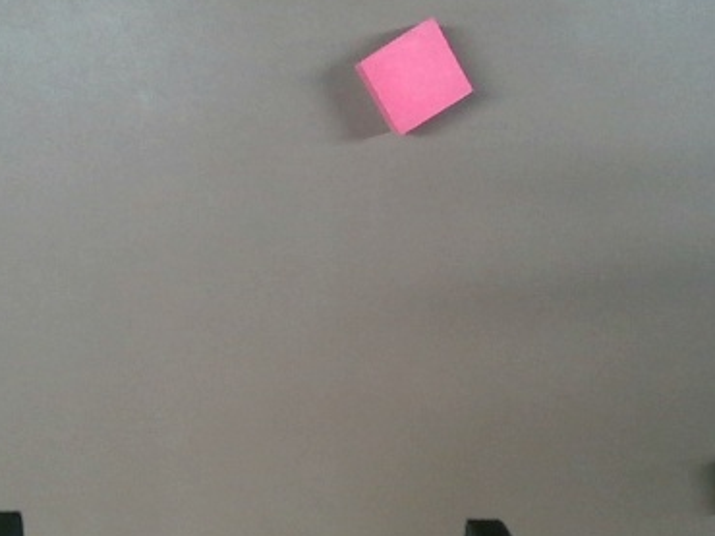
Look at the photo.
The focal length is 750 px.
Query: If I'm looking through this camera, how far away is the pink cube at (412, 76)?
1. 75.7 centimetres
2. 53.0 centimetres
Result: 2
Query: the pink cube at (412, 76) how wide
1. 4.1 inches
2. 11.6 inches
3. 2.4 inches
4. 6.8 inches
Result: 3
